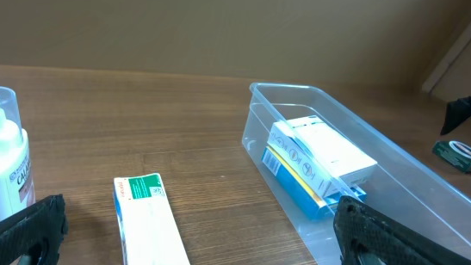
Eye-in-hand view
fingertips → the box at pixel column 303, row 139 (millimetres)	255
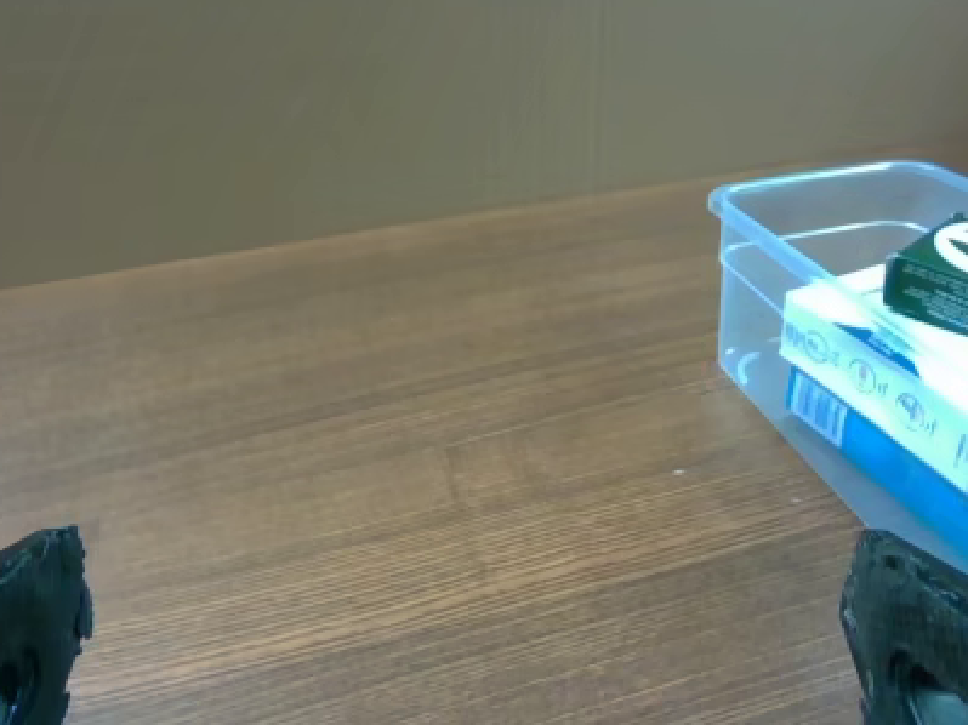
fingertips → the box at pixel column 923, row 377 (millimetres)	260
